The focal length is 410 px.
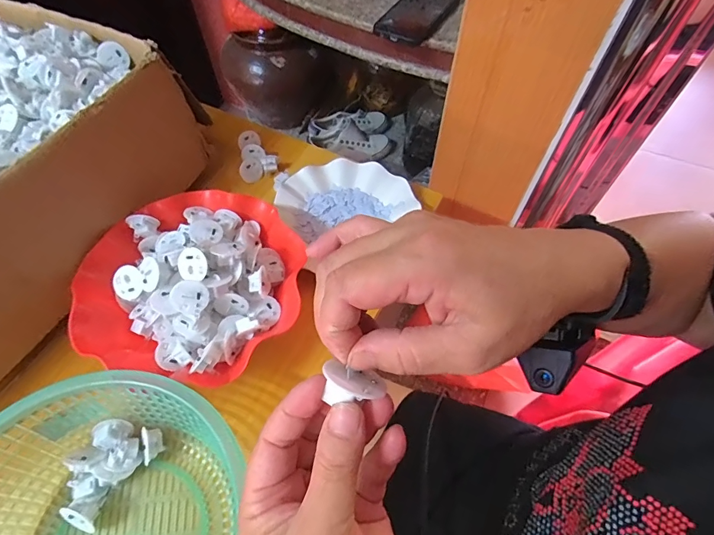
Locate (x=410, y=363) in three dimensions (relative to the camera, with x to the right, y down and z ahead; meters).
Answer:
(0.024, 0.043, 0.182)

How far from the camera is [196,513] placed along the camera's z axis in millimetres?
355

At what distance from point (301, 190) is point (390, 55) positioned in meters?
0.291

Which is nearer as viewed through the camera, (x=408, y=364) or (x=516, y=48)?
(x=408, y=364)

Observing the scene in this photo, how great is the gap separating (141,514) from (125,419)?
0.081 m

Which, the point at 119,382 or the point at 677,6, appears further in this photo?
the point at 677,6

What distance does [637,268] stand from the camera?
0.229 meters

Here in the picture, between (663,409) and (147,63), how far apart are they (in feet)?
1.762

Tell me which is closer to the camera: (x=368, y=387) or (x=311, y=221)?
(x=368, y=387)

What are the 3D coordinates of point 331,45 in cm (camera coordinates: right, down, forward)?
(-4.3, -38.2, 70.0)

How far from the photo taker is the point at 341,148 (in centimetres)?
115.5

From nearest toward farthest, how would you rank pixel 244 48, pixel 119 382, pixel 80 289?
pixel 119 382 < pixel 80 289 < pixel 244 48

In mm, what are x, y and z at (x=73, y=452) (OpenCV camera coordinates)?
(-254, 166, 366)

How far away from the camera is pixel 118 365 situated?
1.205 feet

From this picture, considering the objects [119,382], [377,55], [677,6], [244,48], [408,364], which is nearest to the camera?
[408,364]

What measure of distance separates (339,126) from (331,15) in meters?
0.535

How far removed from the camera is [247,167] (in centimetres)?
55.5

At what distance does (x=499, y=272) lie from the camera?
17.7 cm

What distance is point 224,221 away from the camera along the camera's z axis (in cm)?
45.2

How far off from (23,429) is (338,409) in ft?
0.992

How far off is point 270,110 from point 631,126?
95.0 cm

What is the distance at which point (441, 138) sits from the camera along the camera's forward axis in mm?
689

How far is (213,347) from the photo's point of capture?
37.1 centimetres
